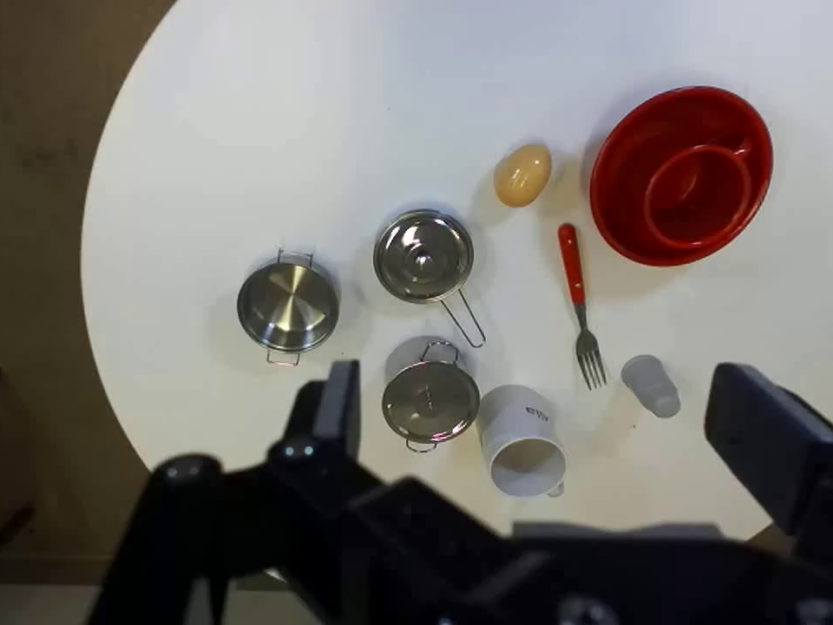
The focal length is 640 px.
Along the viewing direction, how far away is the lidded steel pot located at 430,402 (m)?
0.659 m

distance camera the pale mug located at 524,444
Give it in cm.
72.0 cm

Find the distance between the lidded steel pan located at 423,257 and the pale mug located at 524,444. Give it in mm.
254 mm

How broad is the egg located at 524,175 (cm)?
6.4 cm

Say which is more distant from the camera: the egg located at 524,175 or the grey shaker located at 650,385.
the grey shaker

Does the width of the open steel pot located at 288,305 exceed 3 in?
yes

